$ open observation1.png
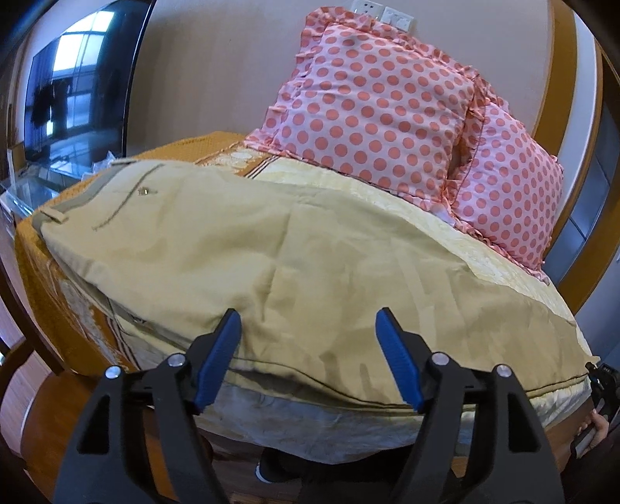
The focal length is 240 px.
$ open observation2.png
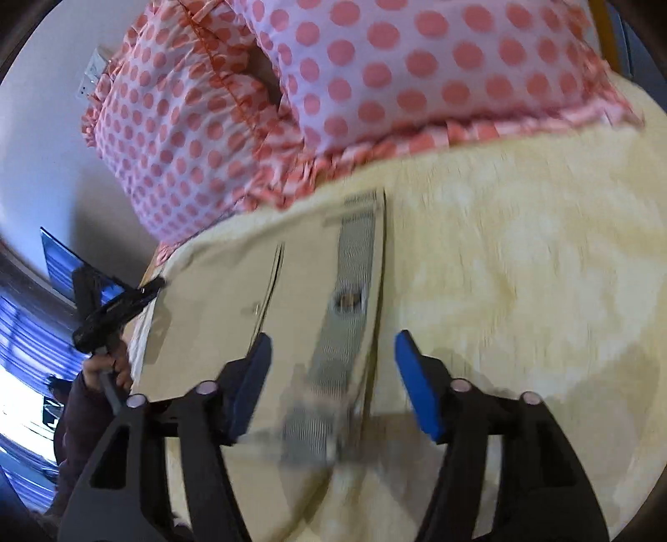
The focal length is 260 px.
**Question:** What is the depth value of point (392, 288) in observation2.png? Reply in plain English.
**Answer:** Point (392, 288) in observation2.png has a depth from the camera of 0.171m.

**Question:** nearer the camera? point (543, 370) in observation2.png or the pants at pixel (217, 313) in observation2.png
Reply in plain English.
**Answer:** Of point (543, 370) in observation2.png and the pants at pixel (217, 313) in observation2.png, nearest the camera position is point (543, 370) in observation2.png.

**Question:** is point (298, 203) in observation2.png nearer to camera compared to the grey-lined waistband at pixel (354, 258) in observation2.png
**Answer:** no

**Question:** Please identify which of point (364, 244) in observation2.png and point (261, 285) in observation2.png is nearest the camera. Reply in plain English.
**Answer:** Looking at point (364, 244) in observation2.png and point (261, 285) in observation2.png, what sits nearer the lens is point (364, 244) in observation2.png.

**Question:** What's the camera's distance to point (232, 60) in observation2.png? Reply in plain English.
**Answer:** The distance from the camera to point (232, 60) in observation2.png is 0.269m.

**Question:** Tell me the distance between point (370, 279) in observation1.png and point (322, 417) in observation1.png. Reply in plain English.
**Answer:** From point (370, 279) in observation1.png to point (322, 417) in observation1.png it is 0.140m.

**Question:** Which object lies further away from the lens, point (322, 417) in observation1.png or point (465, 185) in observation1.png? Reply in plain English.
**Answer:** Of point (322, 417) in observation1.png and point (465, 185) in observation1.png, the more remote from the camera is point (465, 185) in observation1.png.

